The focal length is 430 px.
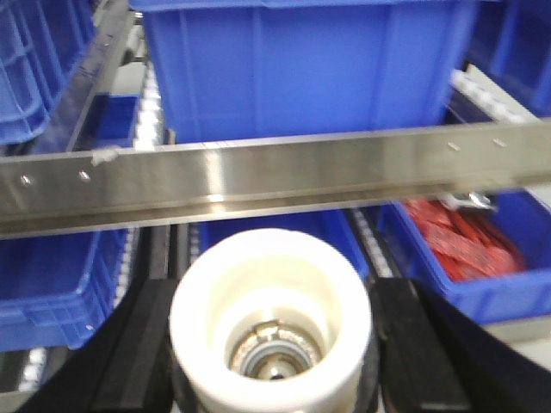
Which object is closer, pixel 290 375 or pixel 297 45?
pixel 290 375

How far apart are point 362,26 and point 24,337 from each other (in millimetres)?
824

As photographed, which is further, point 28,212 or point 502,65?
point 502,65

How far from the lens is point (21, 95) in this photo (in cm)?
45.2

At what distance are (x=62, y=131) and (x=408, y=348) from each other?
20.10 inches

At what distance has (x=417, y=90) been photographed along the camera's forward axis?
0.483m

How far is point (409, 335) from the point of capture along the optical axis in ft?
0.297

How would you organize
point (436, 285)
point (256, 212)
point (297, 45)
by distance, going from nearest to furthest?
point (297, 45)
point (256, 212)
point (436, 285)

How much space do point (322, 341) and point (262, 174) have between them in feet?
1.260

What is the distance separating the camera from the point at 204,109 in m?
0.461

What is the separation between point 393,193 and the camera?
52.7 centimetres

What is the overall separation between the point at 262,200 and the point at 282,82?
137 mm

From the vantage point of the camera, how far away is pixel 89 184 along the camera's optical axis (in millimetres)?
464

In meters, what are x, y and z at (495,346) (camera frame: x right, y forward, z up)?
(0.041, 0.080, -0.028)

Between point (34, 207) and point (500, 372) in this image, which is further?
point (34, 207)

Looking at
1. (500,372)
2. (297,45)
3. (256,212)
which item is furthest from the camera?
(256,212)

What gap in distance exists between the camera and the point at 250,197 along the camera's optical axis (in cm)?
49.8

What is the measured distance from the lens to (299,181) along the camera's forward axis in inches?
19.43

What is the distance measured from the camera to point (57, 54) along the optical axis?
54.4 cm

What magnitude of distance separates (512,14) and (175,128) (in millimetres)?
479

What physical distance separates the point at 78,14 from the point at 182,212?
1.266 ft

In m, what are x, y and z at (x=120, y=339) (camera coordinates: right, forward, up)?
(-0.032, 0.090, -0.031)

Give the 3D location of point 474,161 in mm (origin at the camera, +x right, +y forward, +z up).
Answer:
(240, 521, 37)
